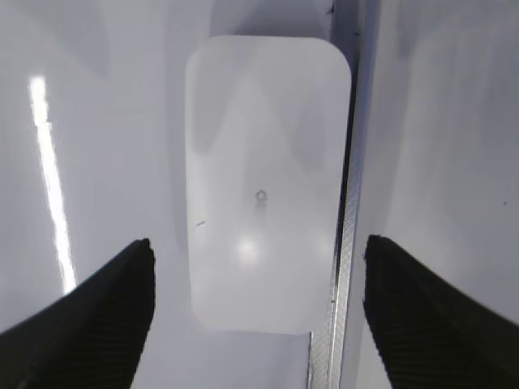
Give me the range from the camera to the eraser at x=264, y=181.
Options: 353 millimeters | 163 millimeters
163 millimeters

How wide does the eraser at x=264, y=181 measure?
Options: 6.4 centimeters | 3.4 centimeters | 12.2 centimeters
6.4 centimeters

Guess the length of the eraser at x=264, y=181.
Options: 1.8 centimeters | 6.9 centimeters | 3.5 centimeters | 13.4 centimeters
13.4 centimeters

